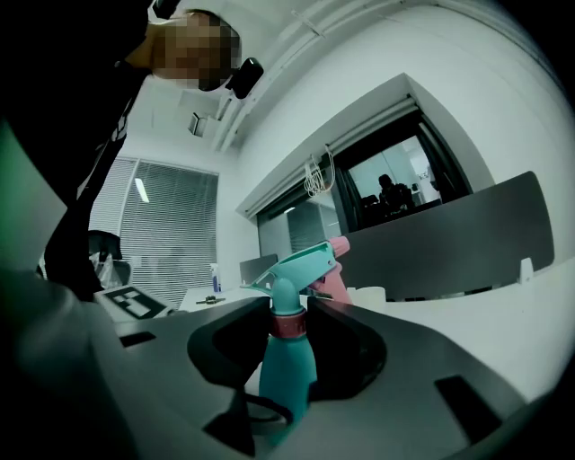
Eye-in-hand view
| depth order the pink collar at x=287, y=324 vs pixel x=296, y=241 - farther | pixel x=296, y=241 |
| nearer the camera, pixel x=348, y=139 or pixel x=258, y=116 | pixel x=348, y=139 |
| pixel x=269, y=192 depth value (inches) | 57.8 |
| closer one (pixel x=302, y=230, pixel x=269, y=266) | pixel x=269, y=266 |
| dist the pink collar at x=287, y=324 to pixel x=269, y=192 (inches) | 58.5 |
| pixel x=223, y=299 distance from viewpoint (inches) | 29.7 |
